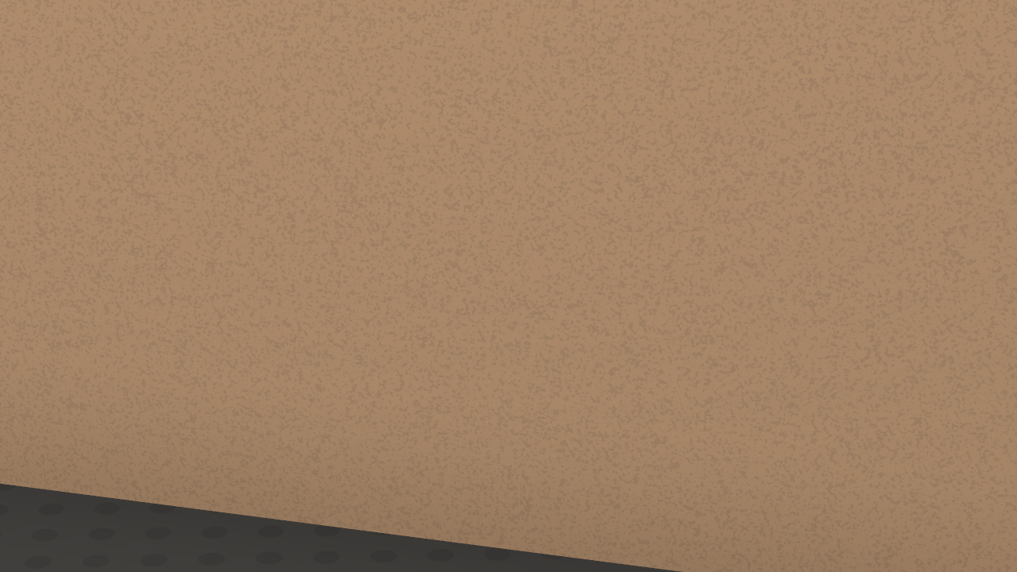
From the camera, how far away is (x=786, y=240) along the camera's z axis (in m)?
0.541

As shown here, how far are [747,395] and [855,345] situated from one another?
0.100ft

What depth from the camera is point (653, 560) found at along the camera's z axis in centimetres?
58.1

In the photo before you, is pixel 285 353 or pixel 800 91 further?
pixel 285 353

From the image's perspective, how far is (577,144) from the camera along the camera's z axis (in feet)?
1.787

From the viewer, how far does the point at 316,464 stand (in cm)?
59.4

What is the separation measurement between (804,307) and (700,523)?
66mm

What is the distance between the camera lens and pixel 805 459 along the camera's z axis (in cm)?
56.0

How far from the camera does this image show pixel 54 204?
584 mm

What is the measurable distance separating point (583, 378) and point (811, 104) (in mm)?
93

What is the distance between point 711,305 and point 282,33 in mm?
126

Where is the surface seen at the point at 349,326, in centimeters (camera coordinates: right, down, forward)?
(-4.1, 1.0, 57.7)

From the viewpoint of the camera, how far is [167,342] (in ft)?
1.940

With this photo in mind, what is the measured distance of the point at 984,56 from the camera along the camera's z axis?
0.514 metres

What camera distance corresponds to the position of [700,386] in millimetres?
560

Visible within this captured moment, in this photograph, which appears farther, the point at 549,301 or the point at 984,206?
the point at 549,301

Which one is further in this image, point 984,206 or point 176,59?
point 176,59

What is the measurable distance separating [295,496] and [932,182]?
191 millimetres

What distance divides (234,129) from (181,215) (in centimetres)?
2.9

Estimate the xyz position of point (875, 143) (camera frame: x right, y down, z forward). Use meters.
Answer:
(0.087, -0.034, 0.527)

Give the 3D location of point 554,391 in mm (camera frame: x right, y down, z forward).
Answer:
(12, 27, 570)
